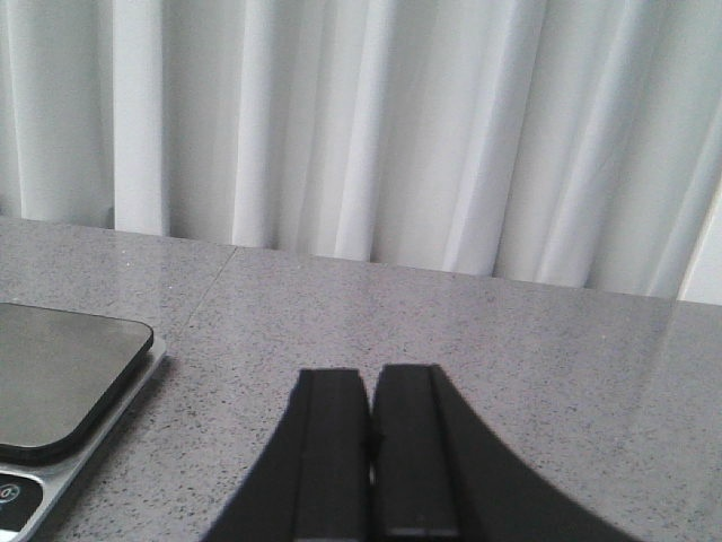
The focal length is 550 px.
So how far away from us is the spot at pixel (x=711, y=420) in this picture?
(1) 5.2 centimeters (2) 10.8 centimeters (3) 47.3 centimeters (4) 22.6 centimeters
3
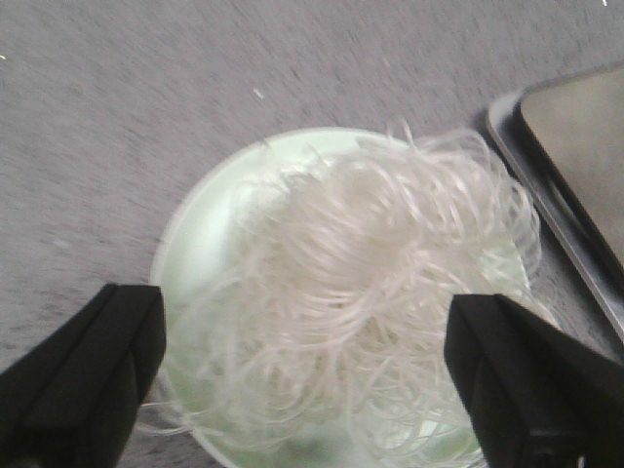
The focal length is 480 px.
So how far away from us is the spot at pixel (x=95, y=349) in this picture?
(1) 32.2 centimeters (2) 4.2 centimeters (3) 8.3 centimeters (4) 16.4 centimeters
3
